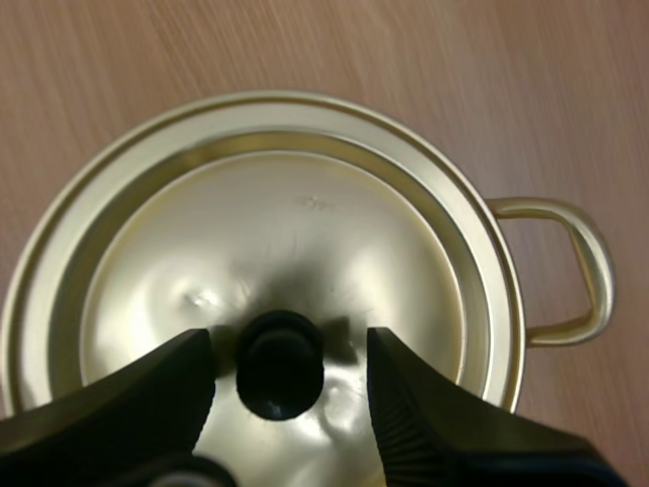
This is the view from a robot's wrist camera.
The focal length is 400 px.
Where in the image do you see the black knob, and how far from the camera (in centimetres)?
[279, 366], 11.3 centimetres
The surface at [362, 85] — depth?
about 20.4 centimetres
Point to the lid.
[295, 233]
If I'm looking through this camera, how far away is the surface at [33, 424]?
about 6.8 centimetres
